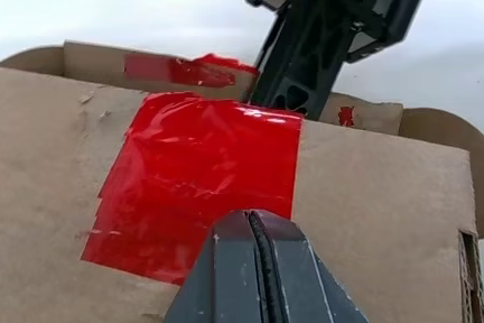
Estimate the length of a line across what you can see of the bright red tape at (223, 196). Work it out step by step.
Physical size ≈ 4.8 cm
Endpoints: (114, 167), (290, 214)
Apparent size = sqrt((290 - 114)^2 + (214 - 167)^2) = 182 px
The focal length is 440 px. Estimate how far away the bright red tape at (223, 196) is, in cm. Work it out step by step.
Depth = focal length * physical size / apparent size = 440 * 4.8 / 182 = 11.6 cm
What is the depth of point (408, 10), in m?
0.145
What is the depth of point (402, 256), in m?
0.103
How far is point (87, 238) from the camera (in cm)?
10.4
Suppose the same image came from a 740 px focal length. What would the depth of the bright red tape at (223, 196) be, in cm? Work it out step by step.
Depth = focal length * physical size / apparent size = 740 * 4.8 / 182 = 19.5 cm
